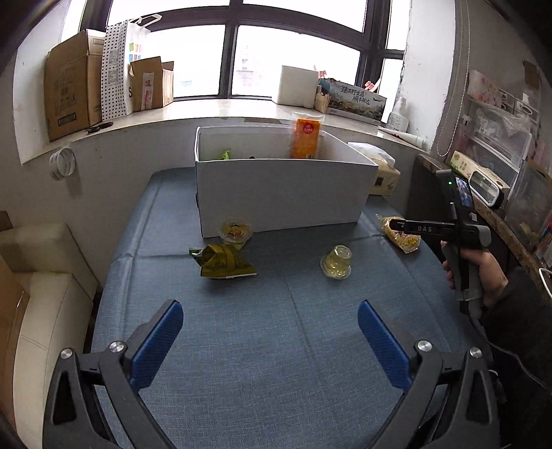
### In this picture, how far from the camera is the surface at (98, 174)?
42 cm

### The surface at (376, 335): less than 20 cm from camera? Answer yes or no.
yes

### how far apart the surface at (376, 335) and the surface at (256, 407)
14 cm

